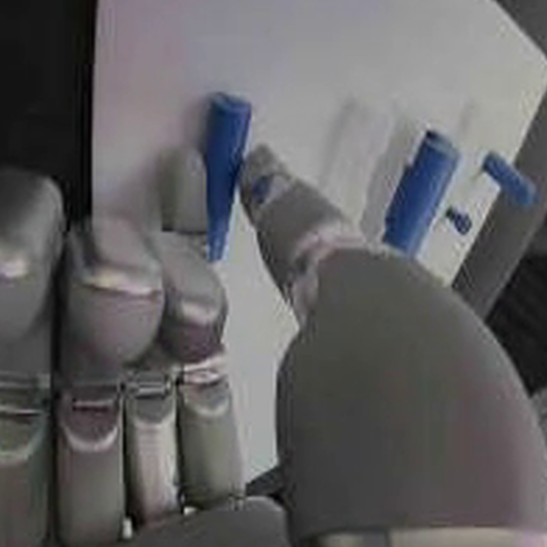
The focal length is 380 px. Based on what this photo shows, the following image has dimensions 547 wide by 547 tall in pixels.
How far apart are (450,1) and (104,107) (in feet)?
0.548

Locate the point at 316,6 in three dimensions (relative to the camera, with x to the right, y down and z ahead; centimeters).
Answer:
(1.7, -7.8, 12.4)

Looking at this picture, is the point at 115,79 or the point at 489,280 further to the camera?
the point at 489,280

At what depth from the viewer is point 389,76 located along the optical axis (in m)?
0.163

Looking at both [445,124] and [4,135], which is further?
[445,124]

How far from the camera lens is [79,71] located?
96mm

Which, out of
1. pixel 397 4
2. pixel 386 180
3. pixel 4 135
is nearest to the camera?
pixel 4 135

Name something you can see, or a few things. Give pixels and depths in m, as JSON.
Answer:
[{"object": "slim blue peg", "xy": [221, 163], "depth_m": 0.118}]

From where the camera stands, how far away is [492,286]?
597 millimetres

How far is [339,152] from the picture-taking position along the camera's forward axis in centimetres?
17.1

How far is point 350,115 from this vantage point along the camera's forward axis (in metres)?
0.163

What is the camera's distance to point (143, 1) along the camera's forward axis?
9.2 cm

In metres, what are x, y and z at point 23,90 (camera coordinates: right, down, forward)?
(-0.072, -0.044, 0.089)

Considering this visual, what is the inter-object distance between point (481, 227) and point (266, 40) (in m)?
0.348

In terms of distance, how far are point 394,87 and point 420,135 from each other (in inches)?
1.59

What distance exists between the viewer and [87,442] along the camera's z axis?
3.19 inches

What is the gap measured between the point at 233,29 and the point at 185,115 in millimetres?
28

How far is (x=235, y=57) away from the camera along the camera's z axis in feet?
0.389
